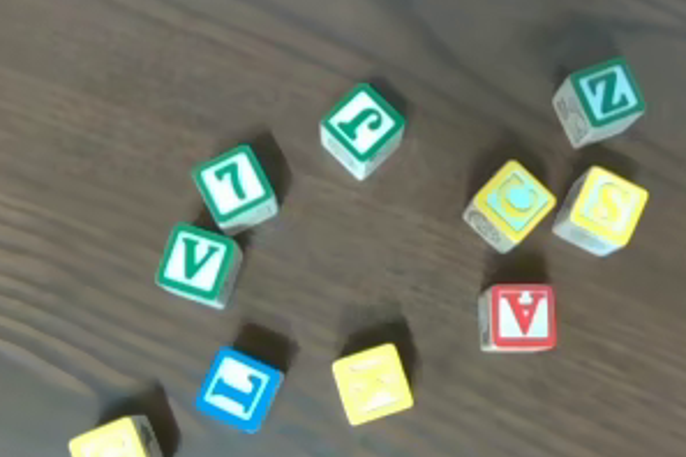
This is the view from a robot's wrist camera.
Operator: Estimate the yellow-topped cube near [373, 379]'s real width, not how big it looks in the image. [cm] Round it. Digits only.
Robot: 3
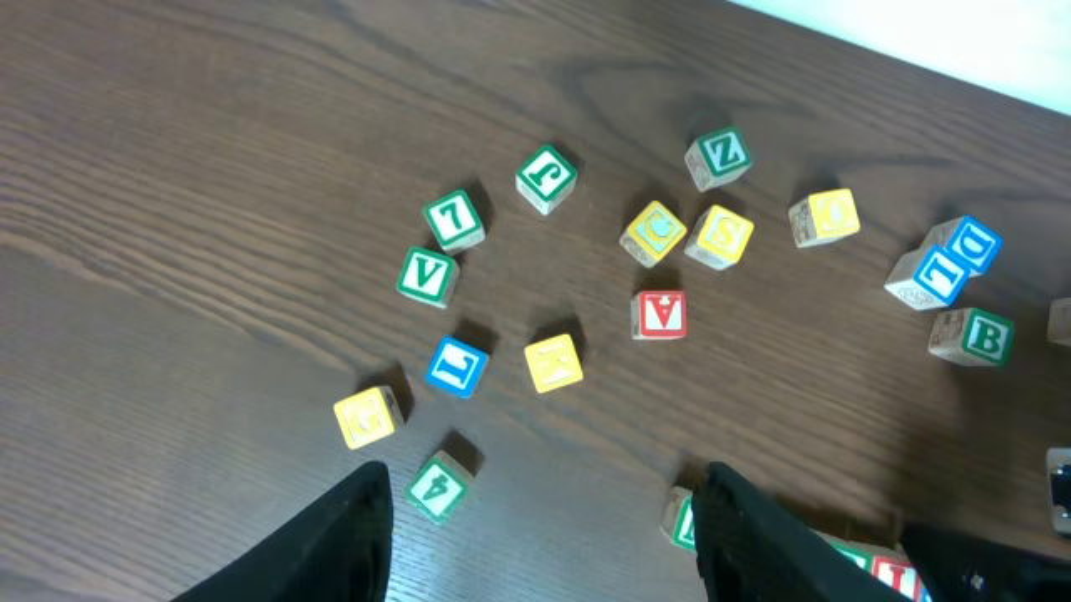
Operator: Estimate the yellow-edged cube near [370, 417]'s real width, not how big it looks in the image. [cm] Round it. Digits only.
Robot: 4
